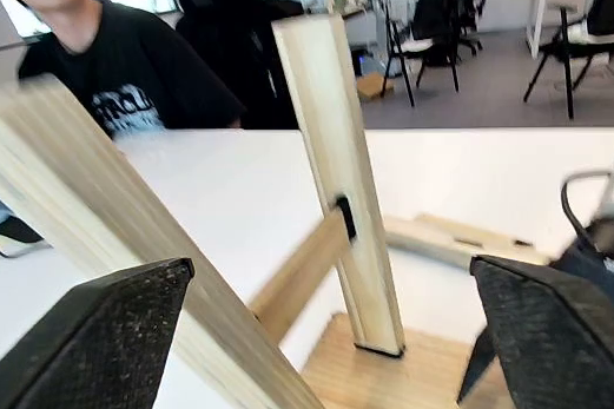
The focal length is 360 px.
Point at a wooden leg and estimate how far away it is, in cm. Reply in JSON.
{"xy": [314, 48], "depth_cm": 16.8}
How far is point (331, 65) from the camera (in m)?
0.17
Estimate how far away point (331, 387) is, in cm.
26.8
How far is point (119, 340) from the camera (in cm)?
6.9
